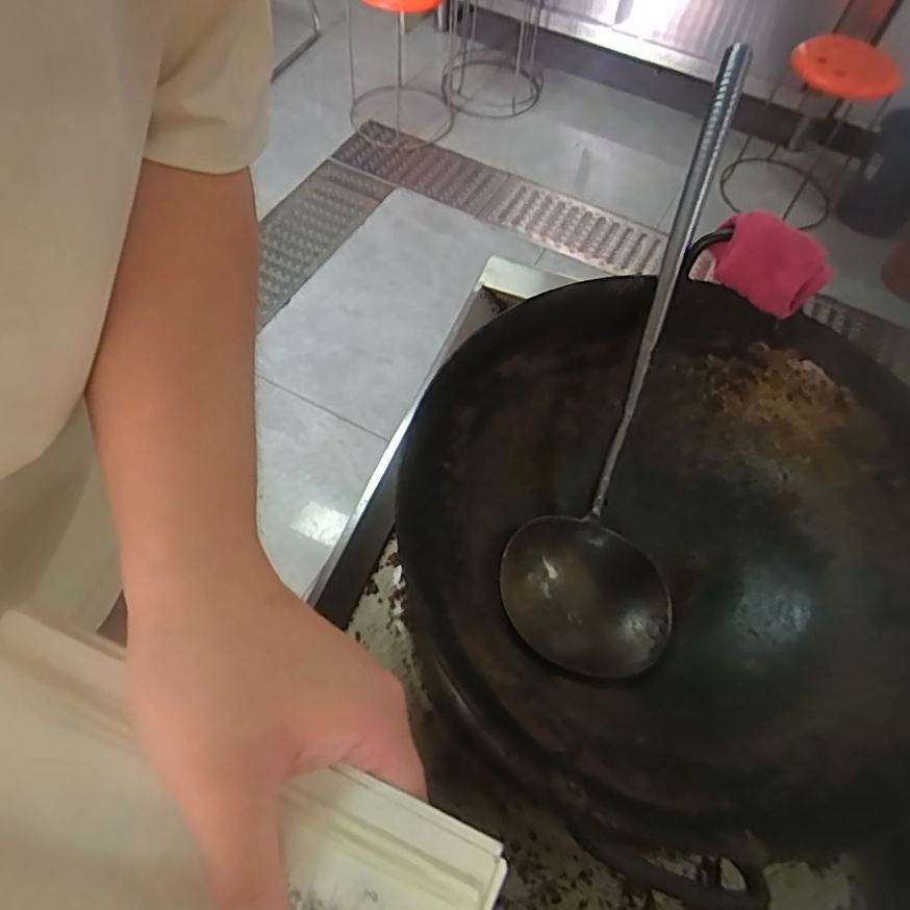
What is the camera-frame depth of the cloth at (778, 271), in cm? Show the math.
Edge pixels: (721, 225), (820, 290)
True span across the line of sight ≈ 9.1 cm
Span in the image = √((820 − 721)² + (290 − 225)²) = 118 px
Focal length ≈ 620 px
Distance = focal length × true span ÷ span in the image = 620 × 9.1 ÷ 118 = 47.8 cm
